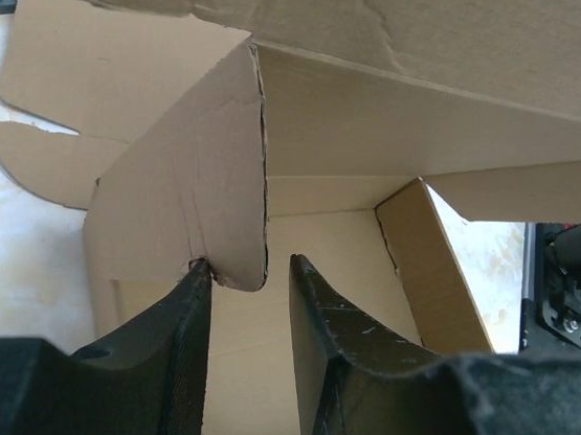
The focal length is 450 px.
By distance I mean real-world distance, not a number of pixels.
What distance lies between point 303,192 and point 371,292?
0.360ft

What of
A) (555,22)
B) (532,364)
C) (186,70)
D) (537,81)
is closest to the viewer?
(532,364)

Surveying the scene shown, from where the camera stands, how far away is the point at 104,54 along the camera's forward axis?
34.8 cm

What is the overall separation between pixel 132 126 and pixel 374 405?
32.9 cm

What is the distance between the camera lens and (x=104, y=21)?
35.8cm

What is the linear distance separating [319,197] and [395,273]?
0.107 meters

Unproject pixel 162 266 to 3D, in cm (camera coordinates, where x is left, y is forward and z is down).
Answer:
(4.8, 16.7, 1.8)

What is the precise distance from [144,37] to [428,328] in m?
0.340

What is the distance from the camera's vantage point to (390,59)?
10.6 cm

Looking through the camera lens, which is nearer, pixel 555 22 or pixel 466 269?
pixel 555 22

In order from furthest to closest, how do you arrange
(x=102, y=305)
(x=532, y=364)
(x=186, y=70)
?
(x=186, y=70) > (x=102, y=305) > (x=532, y=364)

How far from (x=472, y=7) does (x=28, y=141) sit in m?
0.294

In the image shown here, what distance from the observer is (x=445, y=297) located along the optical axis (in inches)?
14.61

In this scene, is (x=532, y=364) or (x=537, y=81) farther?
(x=537, y=81)

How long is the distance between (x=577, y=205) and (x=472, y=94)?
0.730 ft

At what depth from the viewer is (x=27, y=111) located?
0.303 meters

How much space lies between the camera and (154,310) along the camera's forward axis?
96 millimetres

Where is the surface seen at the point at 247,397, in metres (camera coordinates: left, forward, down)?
(0.029, 0.298, 0.119)

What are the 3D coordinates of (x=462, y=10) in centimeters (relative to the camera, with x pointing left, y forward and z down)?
(-3.5, 9.4, -4.2)

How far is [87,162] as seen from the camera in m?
0.309

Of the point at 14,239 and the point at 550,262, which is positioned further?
the point at 550,262

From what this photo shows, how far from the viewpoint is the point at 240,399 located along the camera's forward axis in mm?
295

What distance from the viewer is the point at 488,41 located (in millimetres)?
106
